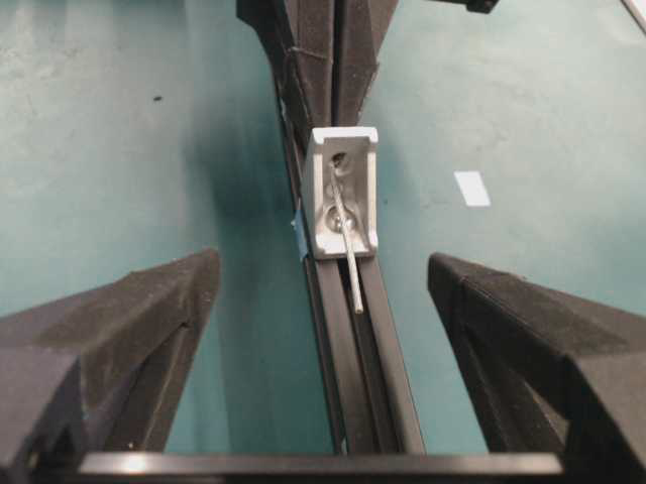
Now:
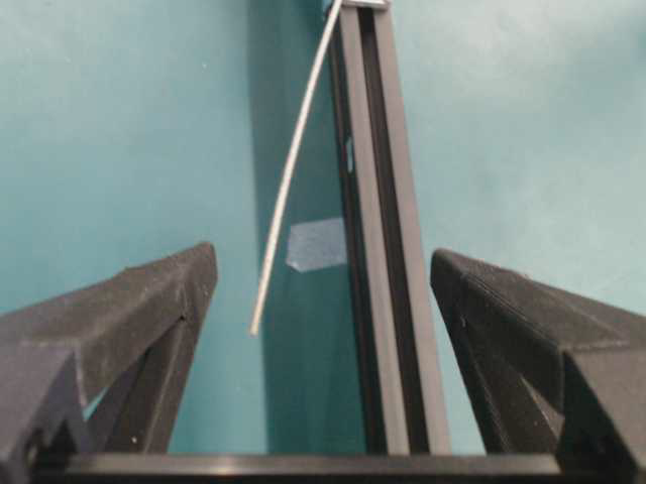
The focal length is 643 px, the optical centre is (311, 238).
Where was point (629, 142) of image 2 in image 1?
out of view
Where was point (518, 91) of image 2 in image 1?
hidden
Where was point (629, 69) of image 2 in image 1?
out of view
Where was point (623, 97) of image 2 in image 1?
out of view
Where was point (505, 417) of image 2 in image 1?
on the gripper
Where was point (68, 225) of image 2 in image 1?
out of view
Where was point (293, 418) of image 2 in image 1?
out of view
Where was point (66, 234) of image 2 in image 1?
out of view
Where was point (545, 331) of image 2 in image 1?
on the gripper
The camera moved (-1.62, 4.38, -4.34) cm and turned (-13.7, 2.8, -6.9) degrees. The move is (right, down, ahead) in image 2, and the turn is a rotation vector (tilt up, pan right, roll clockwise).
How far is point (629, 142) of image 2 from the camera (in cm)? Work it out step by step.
In image 1: out of view, so can't triangulate
Depth by eye ~ 28.3 cm
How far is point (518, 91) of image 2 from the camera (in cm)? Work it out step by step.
In image 1: hidden, so can't triangulate
Depth by eye ~ 27.9 cm
